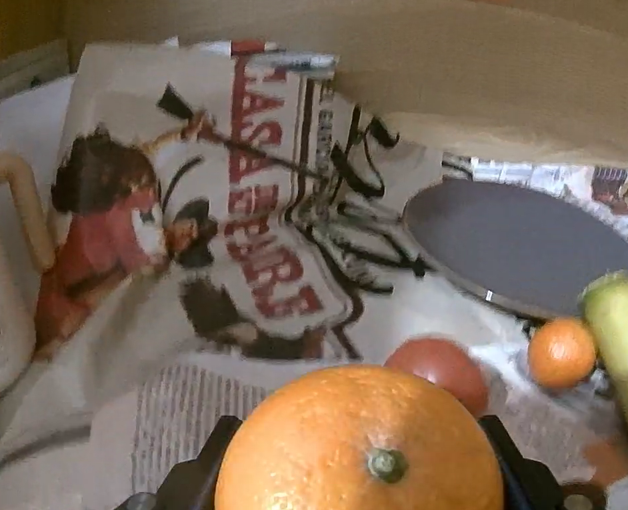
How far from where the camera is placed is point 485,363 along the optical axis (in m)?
0.193

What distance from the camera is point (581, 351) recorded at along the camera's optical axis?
0.520ft

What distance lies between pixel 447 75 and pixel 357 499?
0.416m

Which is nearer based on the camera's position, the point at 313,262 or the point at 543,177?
the point at 313,262

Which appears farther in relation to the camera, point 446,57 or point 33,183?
point 446,57

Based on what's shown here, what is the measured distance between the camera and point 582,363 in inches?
6.20

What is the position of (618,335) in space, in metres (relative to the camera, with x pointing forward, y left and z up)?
(0.150, -0.141, -0.033)

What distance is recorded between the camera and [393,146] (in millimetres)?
363

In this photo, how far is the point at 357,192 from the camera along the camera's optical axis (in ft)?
1.201

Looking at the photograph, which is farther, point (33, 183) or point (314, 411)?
point (33, 183)

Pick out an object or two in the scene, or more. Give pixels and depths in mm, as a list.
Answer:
- grey plate [521,240]: 292 mm

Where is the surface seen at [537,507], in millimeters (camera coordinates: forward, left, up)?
(60, -43, -49)

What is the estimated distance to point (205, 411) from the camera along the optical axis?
0.161 metres

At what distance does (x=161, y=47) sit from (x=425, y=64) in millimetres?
254

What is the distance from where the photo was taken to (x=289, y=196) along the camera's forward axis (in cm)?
31.4

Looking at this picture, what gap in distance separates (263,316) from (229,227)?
9.7cm

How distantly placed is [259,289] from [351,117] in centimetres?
15.9

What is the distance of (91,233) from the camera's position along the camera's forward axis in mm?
262
